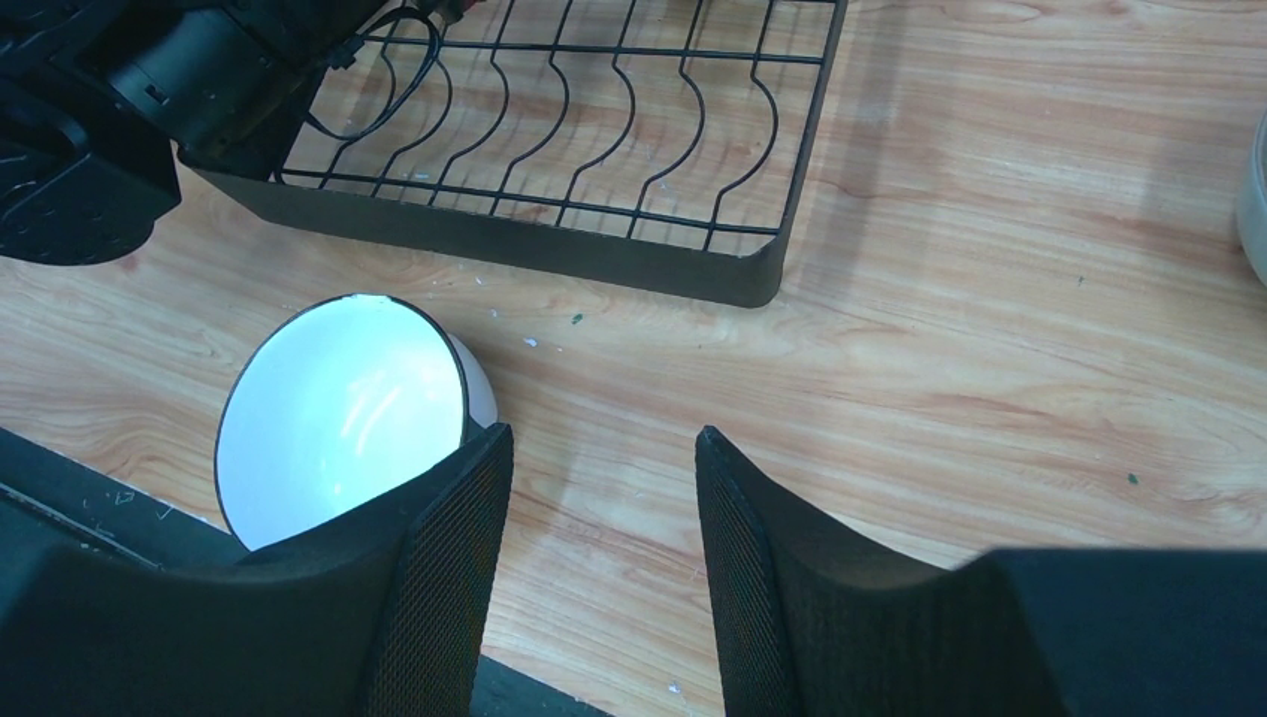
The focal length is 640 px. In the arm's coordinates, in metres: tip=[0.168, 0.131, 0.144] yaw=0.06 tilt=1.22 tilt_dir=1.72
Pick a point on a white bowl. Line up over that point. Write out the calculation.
White bowl: pixel (362, 392)
Where the gripper would land: (688, 504)
Error right in the image ≈ -0.148 m
Error up in the image ≈ 0.053 m
Image right, in the arm's axes = (cos(yaw), sin(yaw)) = (cos(0.06), sin(0.06)) = (0.998, 0.060)
Image up, in the arm's axes = (-sin(yaw), cos(yaw)) = (-0.060, 0.998)
Move = error right · image right + error up · image up = -0.148 · (0.998, 0.060) + 0.053 · (-0.060, 0.998) = (-0.151, 0.044) m
Target = tip + move = (0.168, 0.131) + (-0.151, 0.044) = (0.017, 0.175) m
Distance to move = √((-0.151)² + 0.044²) = 0.157 m
Lined up before the move (within 0.02 m)? 0.157 ≥ 0.02, so no
